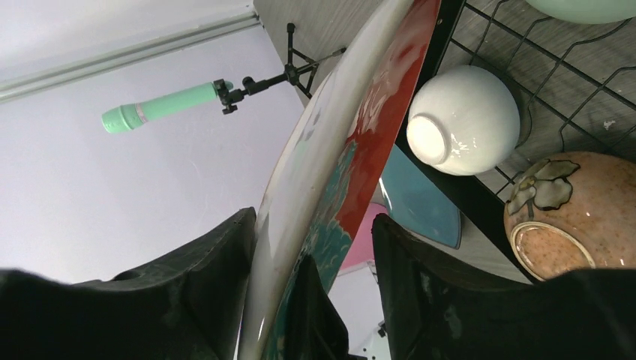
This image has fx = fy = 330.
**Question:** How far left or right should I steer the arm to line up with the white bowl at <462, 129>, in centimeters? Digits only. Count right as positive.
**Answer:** 13.4

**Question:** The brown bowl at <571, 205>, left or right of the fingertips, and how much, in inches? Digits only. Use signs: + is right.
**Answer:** 7.6

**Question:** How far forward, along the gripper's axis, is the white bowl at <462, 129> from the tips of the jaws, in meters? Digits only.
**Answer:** 0.145

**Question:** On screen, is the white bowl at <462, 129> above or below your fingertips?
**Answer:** Above

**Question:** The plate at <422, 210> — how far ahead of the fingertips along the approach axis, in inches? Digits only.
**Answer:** 8.6

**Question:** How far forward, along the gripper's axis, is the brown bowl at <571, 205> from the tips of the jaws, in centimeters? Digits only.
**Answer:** 5.8

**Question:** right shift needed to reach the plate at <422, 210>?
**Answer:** Yep

